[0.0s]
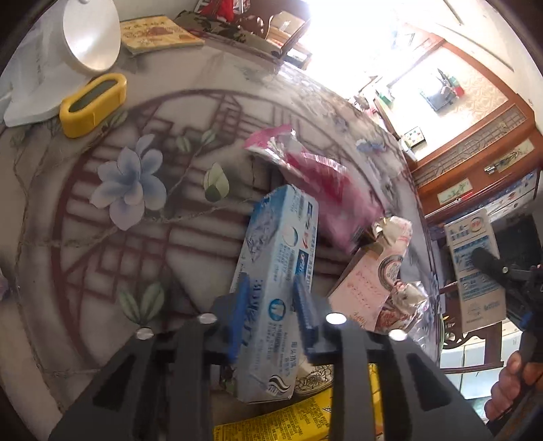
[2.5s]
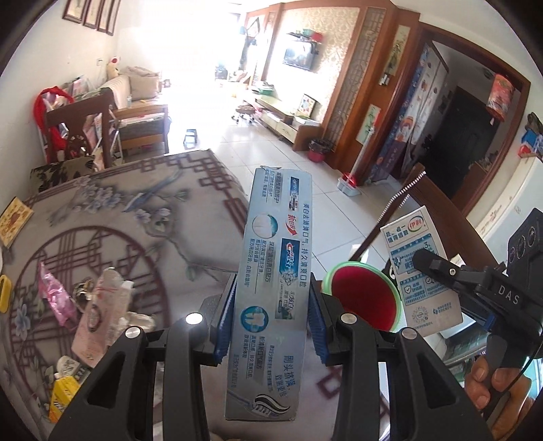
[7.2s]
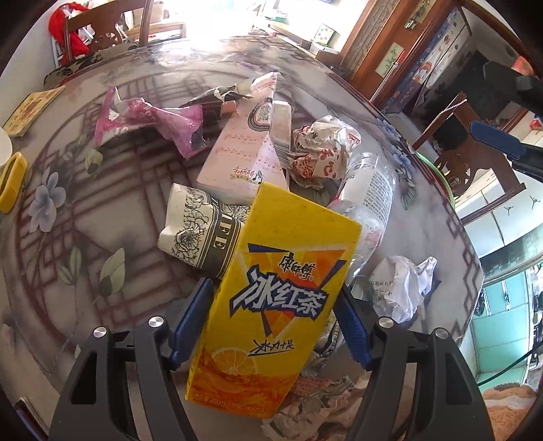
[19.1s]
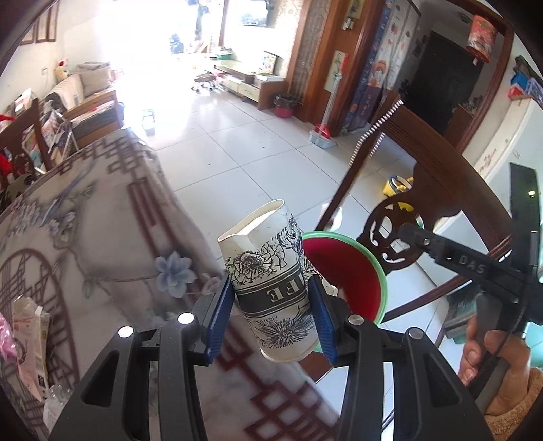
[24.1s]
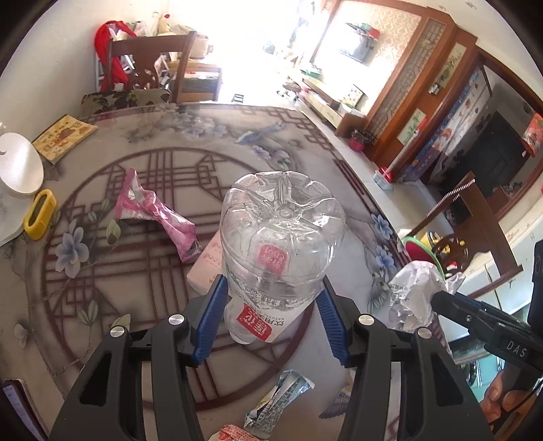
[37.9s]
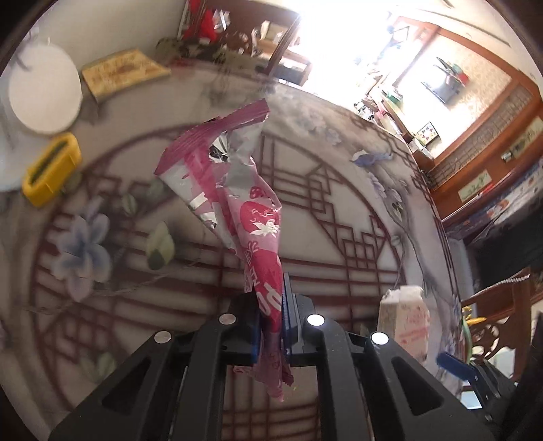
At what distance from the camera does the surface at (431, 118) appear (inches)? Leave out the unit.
77
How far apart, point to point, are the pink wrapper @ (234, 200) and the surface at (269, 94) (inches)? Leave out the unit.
13
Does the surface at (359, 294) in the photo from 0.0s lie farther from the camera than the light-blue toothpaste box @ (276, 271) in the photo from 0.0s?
yes
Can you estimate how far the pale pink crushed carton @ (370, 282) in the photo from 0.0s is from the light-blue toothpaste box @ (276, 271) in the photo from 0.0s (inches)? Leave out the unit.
5
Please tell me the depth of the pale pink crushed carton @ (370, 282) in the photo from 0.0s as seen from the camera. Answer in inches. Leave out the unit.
7
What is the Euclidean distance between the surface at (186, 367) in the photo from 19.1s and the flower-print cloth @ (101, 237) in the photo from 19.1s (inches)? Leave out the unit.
13
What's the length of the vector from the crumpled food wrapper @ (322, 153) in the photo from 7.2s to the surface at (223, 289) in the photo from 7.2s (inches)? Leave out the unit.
6
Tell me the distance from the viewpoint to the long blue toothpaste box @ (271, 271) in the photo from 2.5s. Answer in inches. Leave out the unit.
4
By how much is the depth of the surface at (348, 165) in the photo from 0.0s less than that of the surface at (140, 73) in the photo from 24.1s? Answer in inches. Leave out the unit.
10
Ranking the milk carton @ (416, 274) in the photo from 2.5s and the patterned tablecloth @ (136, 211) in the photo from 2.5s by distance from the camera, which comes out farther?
patterned tablecloth
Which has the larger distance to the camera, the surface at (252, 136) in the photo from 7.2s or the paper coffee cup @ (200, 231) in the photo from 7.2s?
surface at (252, 136) in the photo from 7.2s
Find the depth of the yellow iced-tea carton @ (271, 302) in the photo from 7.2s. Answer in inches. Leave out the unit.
3
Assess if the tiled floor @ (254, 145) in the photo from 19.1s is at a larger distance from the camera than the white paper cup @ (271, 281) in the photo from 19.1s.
yes
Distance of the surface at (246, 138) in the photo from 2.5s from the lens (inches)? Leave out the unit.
101
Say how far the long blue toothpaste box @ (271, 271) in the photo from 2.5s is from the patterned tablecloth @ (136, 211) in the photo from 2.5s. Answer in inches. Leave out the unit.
17
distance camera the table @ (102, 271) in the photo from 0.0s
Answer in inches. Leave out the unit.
4
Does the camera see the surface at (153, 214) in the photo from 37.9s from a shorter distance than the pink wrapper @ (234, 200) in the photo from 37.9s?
no
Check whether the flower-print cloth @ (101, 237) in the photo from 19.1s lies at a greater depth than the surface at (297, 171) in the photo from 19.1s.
no
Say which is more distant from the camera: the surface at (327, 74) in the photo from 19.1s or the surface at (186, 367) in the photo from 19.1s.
surface at (327, 74) in the photo from 19.1s
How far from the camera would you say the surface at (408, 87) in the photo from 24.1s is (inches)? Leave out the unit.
62
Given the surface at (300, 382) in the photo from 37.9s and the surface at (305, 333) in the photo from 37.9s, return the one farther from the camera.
surface at (300, 382) in the photo from 37.9s
